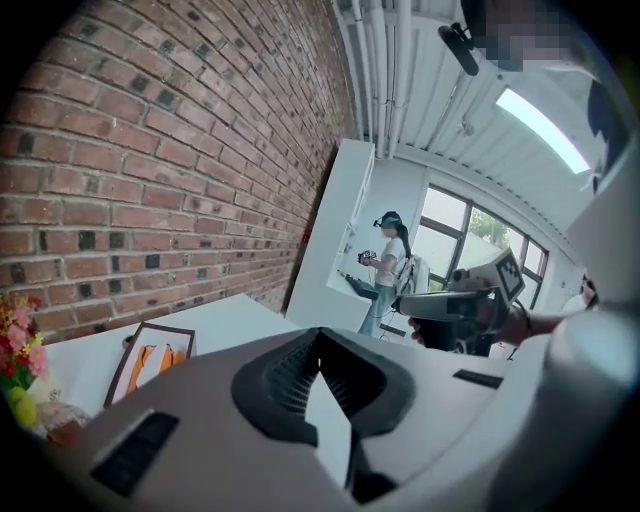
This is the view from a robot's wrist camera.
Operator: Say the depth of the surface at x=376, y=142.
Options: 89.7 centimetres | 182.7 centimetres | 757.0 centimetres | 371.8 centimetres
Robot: 182.7 centimetres
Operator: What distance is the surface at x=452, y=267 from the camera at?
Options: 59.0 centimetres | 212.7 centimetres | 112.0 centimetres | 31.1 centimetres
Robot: 212.7 centimetres
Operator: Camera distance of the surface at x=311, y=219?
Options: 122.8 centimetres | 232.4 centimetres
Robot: 122.8 centimetres
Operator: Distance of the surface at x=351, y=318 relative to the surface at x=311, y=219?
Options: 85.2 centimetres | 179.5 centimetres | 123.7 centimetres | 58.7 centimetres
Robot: 85.2 centimetres
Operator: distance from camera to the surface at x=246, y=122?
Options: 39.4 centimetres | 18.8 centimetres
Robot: 39.4 centimetres
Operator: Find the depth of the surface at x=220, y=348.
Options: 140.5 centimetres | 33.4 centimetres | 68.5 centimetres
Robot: 33.4 centimetres
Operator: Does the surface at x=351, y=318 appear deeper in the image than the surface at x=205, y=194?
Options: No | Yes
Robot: Yes
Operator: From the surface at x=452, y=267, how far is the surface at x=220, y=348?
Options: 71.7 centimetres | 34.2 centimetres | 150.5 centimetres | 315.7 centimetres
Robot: 315.7 centimetres
